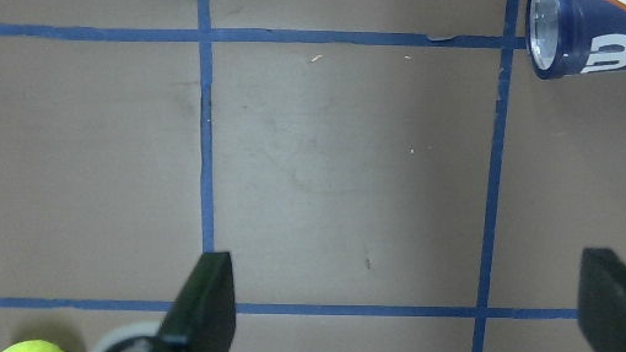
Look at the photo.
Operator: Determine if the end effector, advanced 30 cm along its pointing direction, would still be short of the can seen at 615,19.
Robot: No
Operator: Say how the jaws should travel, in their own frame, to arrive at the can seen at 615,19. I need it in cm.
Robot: right: 14.6, then up: 5.9, then forward: 23.4
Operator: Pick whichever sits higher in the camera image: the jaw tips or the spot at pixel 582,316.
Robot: The jaw tips
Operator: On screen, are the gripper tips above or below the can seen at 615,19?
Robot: Below
